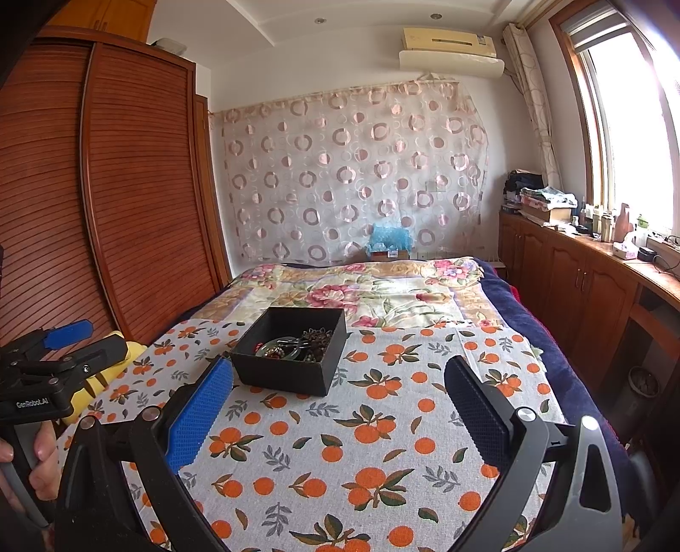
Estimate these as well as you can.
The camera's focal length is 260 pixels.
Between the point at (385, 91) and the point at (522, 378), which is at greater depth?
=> point at (385, 91)
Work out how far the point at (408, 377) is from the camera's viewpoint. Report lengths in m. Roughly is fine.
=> 0.3
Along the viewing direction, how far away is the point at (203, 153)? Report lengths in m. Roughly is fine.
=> 1.9
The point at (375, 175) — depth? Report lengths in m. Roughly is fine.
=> 2.0
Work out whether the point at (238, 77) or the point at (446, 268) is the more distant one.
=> point at (238, 77)
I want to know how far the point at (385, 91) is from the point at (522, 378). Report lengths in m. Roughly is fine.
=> 2.2
